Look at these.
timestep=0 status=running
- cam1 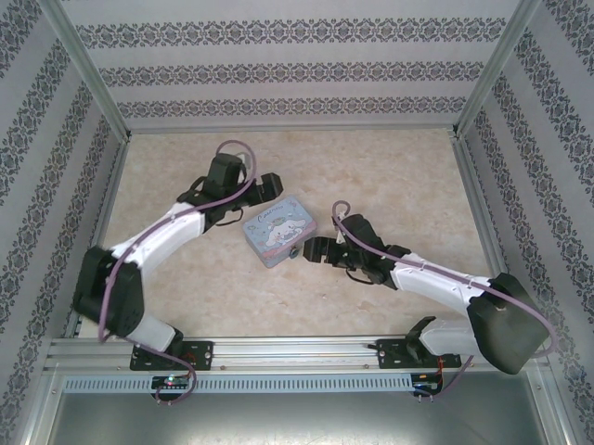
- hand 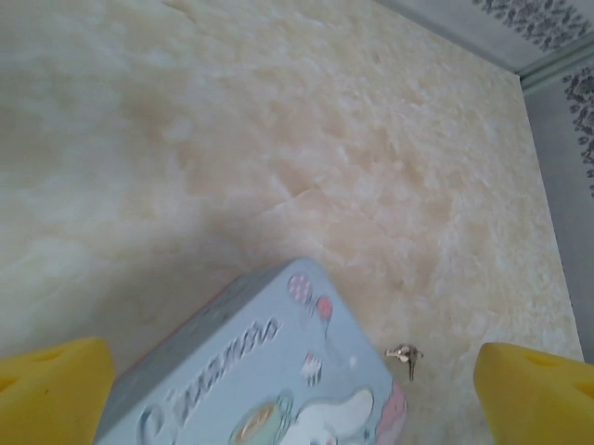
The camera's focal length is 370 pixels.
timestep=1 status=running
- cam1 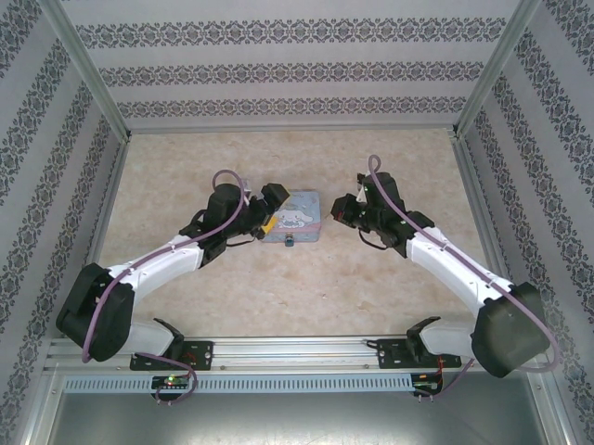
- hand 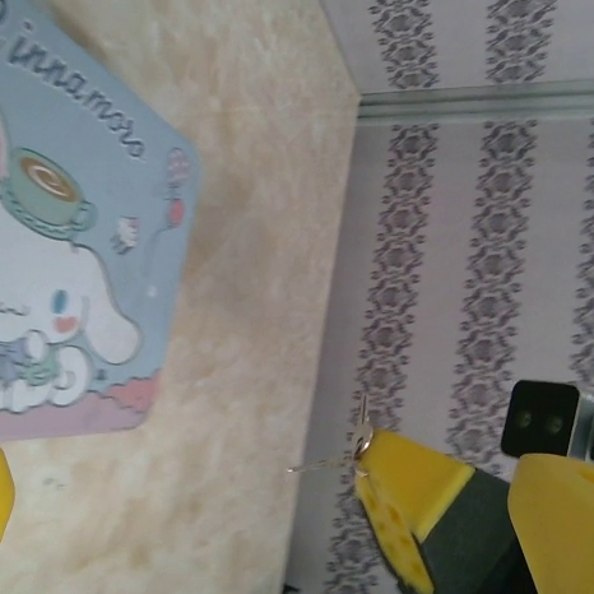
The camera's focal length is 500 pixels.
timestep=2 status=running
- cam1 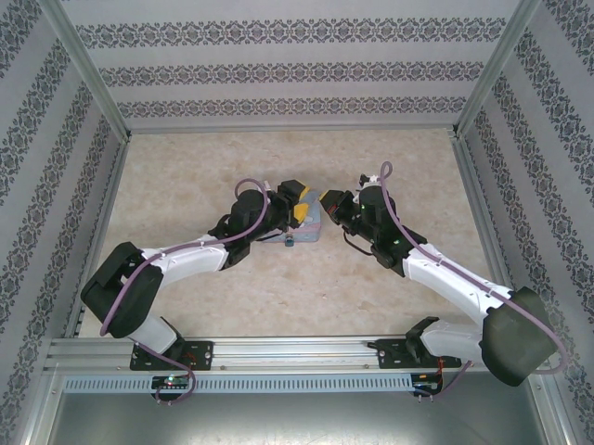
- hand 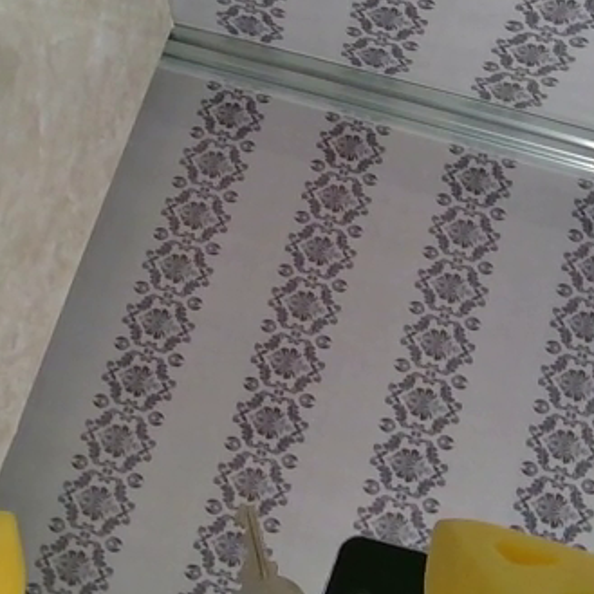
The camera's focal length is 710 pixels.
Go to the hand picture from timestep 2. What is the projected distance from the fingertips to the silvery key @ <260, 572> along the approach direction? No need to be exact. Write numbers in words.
two centimetres
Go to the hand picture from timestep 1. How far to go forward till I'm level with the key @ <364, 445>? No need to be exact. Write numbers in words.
nine centimetres
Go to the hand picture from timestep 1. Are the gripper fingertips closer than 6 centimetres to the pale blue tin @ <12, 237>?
no
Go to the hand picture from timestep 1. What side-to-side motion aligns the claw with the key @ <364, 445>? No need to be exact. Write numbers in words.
right: four centimetres
